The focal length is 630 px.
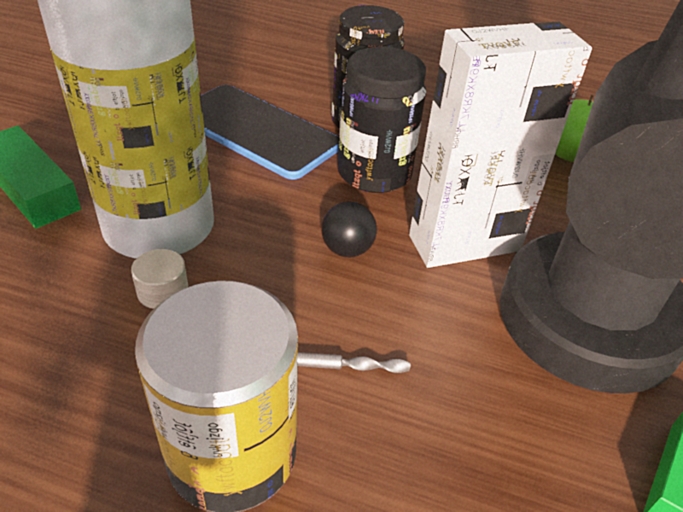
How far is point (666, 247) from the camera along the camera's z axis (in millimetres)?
332

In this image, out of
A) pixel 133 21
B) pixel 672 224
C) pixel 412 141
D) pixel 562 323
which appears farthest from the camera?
pixel 412 141

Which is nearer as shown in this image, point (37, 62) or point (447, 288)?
point (447, 288)

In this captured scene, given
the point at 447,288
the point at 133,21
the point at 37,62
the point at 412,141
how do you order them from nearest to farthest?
the point at 133,21, the point at 447,288, the point at 412,141, the point at 37,62

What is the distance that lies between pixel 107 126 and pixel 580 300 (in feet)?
1.050

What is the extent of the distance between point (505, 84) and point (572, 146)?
21.6 cm

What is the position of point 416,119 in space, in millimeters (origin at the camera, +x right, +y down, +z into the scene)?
(60, -111, 506)

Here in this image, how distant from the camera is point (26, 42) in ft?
2.348

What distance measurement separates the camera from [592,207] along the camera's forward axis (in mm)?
336

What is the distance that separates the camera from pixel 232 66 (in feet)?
2.300

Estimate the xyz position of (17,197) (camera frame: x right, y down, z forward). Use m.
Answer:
(-0.253, -0.046, 0.490)

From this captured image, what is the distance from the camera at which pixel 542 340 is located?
40.5 centimetres

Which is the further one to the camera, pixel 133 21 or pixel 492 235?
pixel 492 235

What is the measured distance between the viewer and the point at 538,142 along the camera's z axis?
0.427m

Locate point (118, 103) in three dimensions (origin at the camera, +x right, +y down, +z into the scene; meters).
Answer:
(-0.137, -0.093, 0.383)

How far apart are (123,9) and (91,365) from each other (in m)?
0.218

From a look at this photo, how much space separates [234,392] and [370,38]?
37.4cm

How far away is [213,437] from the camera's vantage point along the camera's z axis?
281 millimetres

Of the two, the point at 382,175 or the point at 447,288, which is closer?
the point at 447,288

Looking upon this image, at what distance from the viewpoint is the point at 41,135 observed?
1.918ft

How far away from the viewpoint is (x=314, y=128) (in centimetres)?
60.4

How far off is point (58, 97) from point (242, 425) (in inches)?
19.26

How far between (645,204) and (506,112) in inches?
4.50
